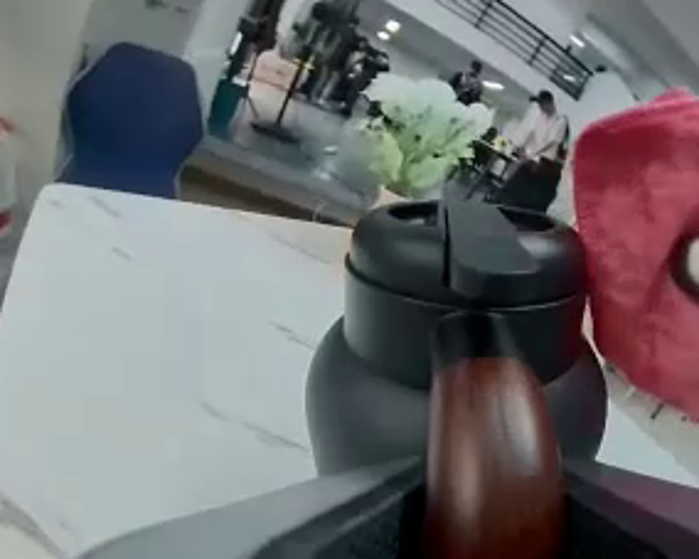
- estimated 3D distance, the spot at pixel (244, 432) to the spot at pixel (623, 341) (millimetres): 262
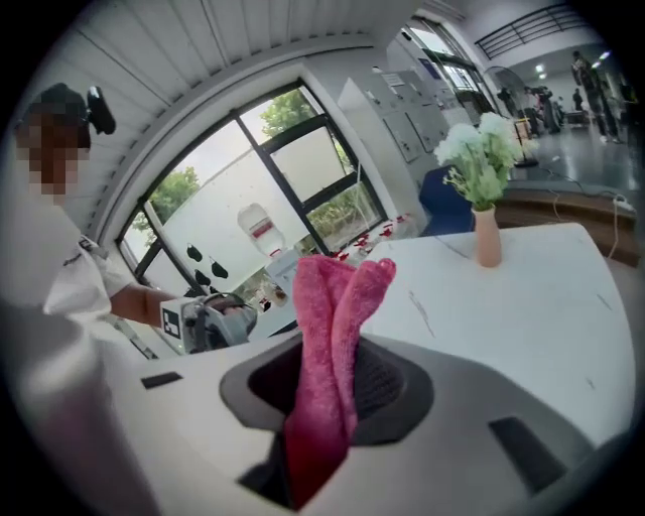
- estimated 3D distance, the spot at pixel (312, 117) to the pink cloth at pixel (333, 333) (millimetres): 2187
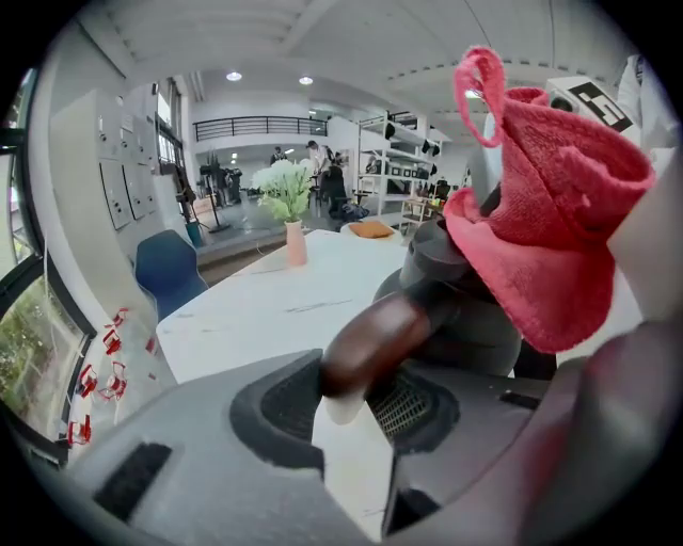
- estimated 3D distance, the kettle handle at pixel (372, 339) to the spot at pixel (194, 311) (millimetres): 437
